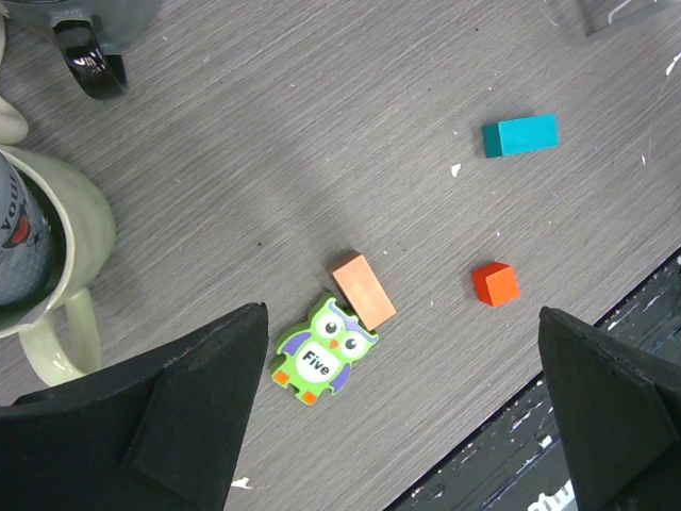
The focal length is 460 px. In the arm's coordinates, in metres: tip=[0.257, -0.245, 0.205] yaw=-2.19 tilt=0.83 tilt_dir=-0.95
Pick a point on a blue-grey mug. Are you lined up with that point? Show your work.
Blue-grey mug: pixel (6, 242)
Going straight down, the gripper lands at: (317, 259)
Gap right in the picture ≈ -0.130 m
Gap up in the picture ≈ 0.023 m
Picture right, in the arm's axes = (cos(yaw), sin(yaw)) = (cos(-2.19), sin(-2.19)) = (-0.580, -0.814)
Picture up, in the arm's axes = (-sin(yaw), cos(yaw)) = (0.814, -0.580)
Move = gap right * picture right + gap up * picture up = -0.130 * (-0.580, -0.814) + 0.023 * (0.814, -0.580) = (0.094, 0.092) m
Target = tip + move = (0.257, -0.245) + (0.094, 0.092) = (0.351, -0.153) m
Length of the move = sqrt(0.094^2 + 0.092^2) = 0.132 m
Lined up (within 0.02 m)? 0.132 >= 0.02, so no
